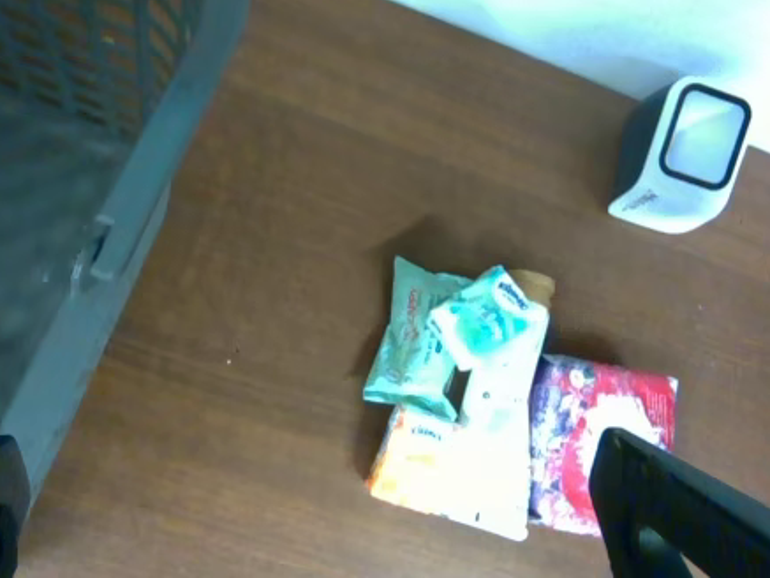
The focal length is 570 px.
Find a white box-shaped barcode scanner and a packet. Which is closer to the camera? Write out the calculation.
White box-shaped barcode scanner: at (686, 127), depth ≈ 51.0 cm
Packet: at (411, 372), depth ≈ 46.0 cm
Comparison: 46.0 < 51.0
Closer to the camera: packet
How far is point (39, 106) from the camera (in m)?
0.456
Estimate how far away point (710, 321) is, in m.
0.564
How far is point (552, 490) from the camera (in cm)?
44.2
